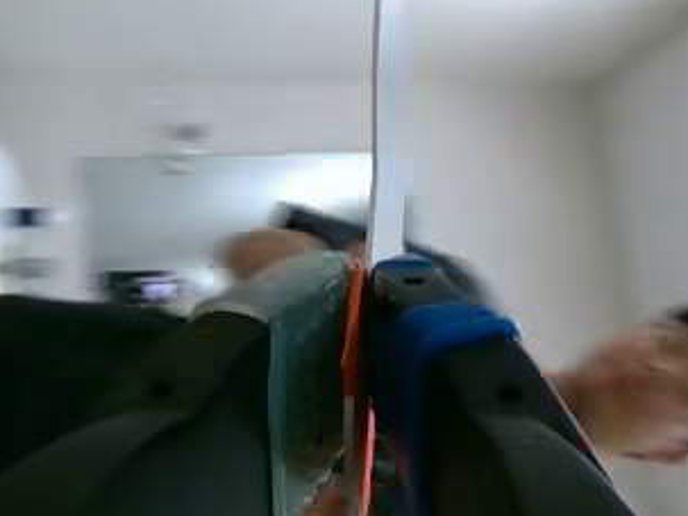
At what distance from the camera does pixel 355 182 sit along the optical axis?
2.569 meters

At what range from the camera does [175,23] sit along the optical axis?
203.8cm

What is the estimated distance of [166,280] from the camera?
2.507 m

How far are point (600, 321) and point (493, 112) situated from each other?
2.323 feet

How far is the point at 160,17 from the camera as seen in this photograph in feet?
6.559

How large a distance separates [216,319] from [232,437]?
0.047 ft

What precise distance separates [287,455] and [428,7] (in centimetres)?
201.1

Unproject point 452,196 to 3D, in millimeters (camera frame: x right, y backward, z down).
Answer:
(310, -2500, -173)

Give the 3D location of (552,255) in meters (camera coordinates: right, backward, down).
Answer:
(0.618, -2.581, -0.006)

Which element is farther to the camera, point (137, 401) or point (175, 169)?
point (175, 169)

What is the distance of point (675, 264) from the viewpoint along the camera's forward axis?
242.7 cm

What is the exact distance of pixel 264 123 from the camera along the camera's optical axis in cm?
241.0

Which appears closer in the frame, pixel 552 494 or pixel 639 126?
pixel 552 494

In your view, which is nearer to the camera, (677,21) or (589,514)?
(589,514)

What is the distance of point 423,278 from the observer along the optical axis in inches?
4.52

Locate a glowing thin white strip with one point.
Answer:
(380, 85)

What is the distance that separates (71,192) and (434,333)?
7.683 feet

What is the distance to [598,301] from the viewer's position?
8.607 ft
